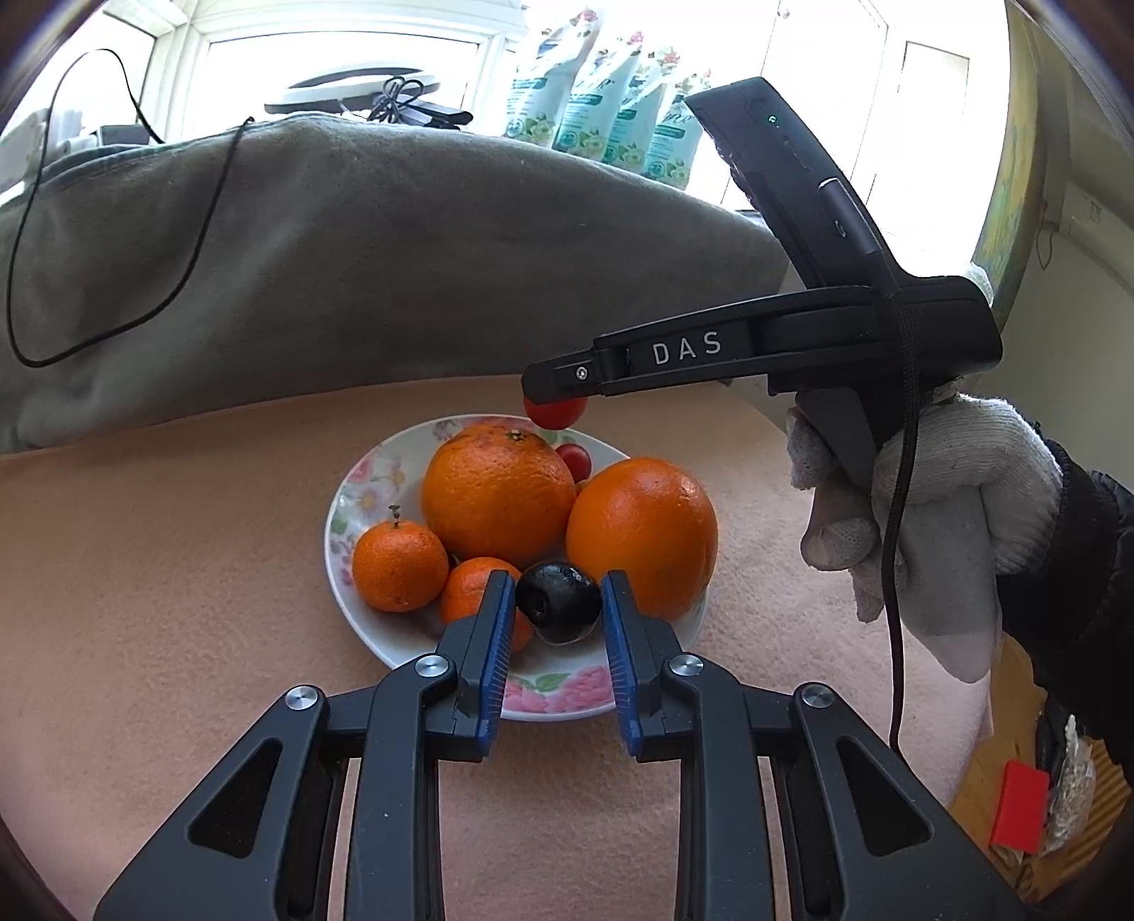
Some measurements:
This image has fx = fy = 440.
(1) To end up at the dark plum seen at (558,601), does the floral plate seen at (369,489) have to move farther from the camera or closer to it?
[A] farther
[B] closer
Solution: [B]
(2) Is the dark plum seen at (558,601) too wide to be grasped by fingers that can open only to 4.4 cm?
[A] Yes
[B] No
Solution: [B]
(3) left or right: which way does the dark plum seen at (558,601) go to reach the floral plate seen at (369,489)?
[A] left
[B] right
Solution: [A]
